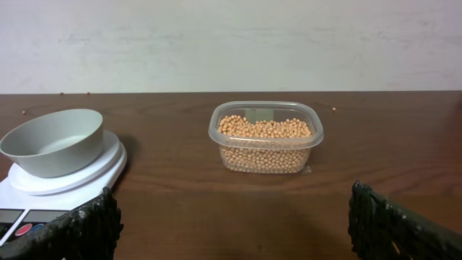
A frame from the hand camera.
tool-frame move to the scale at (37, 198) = 24.4 cm left / 13.3 cm down / 15.8 cm forward.
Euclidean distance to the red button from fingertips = 29.7 cm.
